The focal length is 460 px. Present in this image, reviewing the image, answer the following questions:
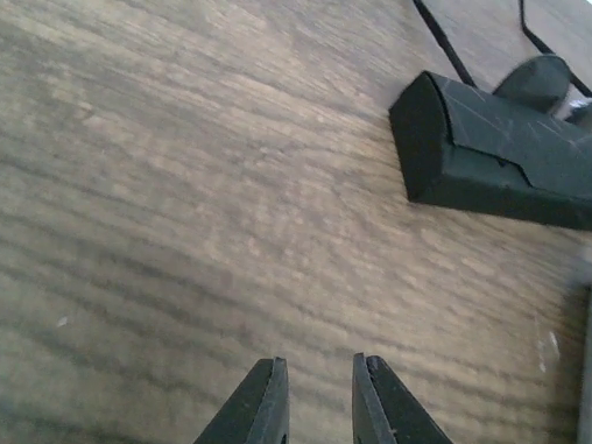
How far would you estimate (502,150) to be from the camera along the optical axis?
0.648 ft

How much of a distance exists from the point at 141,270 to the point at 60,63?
0.078 m

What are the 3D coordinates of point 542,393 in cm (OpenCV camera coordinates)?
(10.7, 7.4, 19.2)

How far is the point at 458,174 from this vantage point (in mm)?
189

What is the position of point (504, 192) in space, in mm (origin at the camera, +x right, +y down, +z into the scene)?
(96, -14, 207)

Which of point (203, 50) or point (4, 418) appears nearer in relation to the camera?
point (4, 418)

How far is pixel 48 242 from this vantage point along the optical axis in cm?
13.0

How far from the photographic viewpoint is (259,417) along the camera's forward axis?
2.65 inches

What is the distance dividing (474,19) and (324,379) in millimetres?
296

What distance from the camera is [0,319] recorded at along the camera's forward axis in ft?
0.386

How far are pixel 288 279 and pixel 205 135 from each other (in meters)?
0.061

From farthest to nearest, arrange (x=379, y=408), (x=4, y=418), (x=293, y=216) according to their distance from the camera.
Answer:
(x=293, y=216)
(x=4, y=418)
(x=379, y=408)

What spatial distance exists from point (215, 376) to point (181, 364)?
0.035ft

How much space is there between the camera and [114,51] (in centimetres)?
16.9

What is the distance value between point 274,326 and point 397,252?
0.221ft

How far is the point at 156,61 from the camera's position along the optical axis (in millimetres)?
176

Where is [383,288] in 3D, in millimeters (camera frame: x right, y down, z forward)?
(35, 26, 178)

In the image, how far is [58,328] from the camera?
0.123 meters

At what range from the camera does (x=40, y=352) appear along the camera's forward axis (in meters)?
0.119

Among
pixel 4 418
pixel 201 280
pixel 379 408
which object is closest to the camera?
pixel 379 408

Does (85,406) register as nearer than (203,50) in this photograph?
Yes

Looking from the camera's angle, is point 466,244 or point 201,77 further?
point 466,244

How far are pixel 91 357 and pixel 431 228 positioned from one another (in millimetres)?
146
